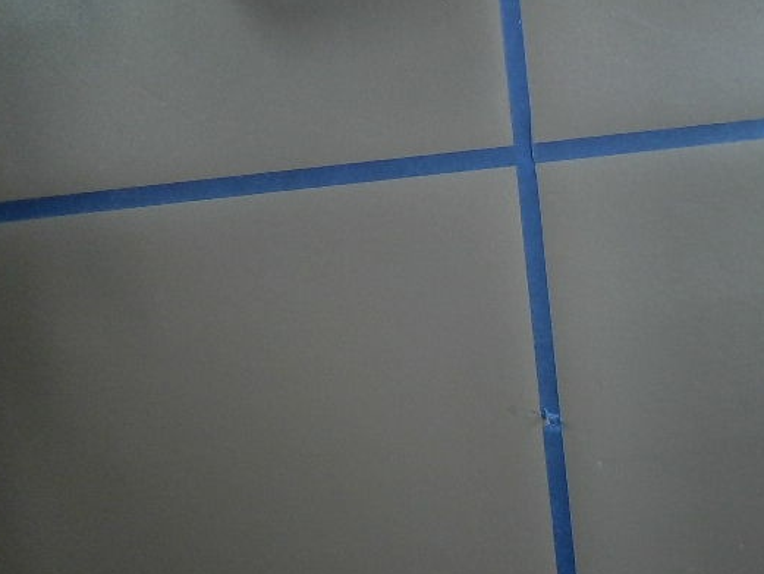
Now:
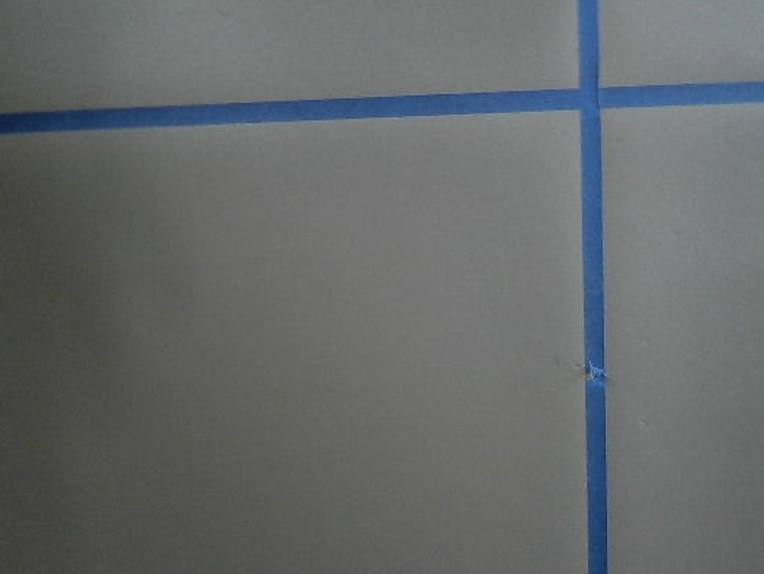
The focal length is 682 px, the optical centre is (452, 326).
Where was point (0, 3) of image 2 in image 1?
out of view
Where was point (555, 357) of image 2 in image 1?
[511, 406]
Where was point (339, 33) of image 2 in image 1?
[274, 107]
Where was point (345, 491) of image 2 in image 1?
[316, 554]
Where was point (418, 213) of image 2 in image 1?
[367, 277]
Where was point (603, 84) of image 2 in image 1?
[536, 140]
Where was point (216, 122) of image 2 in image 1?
[159, 202]
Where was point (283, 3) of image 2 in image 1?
[217, 81]
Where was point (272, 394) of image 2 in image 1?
[235, 465]
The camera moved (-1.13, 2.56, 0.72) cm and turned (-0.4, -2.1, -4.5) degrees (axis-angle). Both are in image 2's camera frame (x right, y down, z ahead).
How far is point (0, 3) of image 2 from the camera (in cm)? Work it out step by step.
Same point in image 1: out of view, so can't triangulate
Estimated depth ≈ 32.8 cm
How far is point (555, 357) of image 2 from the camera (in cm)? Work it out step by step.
Same point in image 1: (511, 406)
Lens distortion: small
Corrected for the turn = (511, 406) rotated by (0.4, 2.1, 4.5) degrees = (530, 407)
Parallax in y = 407 - 357 = 50 px
Pixels from centre = 407 - 326 = 81 px
Depth = (focal length · move down - pixels from centre · move ahead) / parallax = (682 · 2.56 - 81 · 0.72) / 50 = (1745.92 - 58.32) / 50 = 1687.6 / 50 = 33.8 cm
